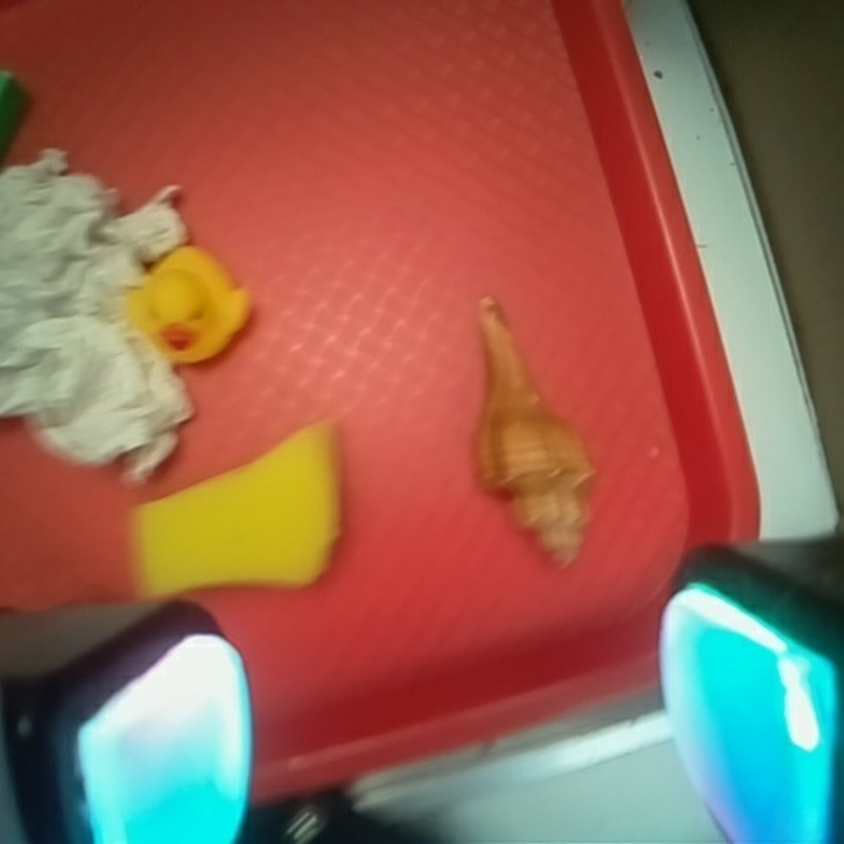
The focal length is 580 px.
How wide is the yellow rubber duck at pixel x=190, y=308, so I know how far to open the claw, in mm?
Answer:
~35 millimetres
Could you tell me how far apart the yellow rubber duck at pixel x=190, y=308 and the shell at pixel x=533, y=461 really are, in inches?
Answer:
~5 inches
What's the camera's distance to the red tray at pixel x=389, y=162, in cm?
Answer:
~21 centimetres
